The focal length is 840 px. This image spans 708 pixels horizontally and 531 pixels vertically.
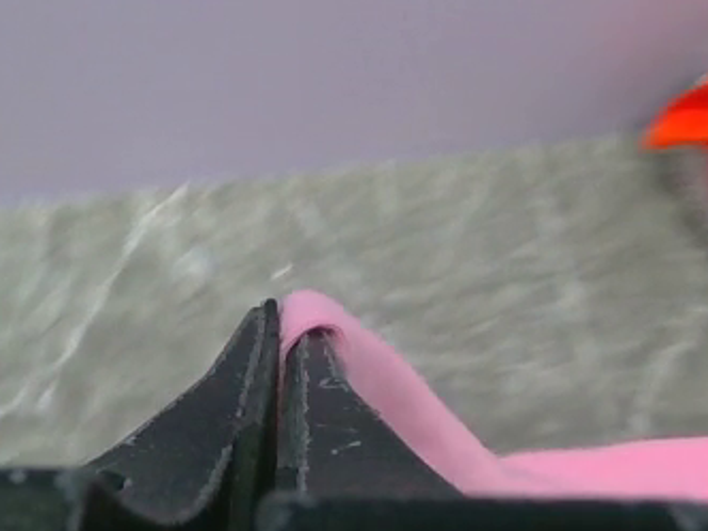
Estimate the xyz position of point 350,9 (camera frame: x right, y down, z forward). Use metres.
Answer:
(-0.002, -0.172, 0.555)

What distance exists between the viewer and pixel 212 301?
589 millimetres

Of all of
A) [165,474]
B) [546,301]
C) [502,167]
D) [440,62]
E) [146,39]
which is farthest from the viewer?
[502,167]

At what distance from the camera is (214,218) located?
62.9cm

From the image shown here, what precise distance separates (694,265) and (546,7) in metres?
0.28

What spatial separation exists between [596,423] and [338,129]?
0.30 metres

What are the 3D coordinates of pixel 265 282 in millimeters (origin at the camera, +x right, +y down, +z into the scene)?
(-65, 12, 611)

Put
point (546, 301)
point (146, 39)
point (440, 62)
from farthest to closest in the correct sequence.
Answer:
1. point (546, 301)
2. point (440, 62)
3. point (146, 39)

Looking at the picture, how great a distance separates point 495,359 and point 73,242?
1.051 ft

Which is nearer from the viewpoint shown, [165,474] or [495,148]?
[165,474]

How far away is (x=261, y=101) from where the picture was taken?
599 millimetres

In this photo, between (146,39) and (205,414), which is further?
(146,39)

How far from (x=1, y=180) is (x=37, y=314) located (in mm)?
103

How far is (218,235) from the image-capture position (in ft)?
2.04

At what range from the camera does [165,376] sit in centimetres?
54.9

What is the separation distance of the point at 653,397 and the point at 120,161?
0.44 meters

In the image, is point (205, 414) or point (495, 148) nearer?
point (205, 414)

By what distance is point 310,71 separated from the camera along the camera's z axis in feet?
1.94

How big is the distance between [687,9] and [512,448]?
15.31 inches

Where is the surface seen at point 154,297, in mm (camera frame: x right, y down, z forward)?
(-139, 22, 578)

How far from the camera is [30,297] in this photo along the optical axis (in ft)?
1.81

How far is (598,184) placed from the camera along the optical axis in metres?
0.78

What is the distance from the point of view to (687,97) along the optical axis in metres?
0.73
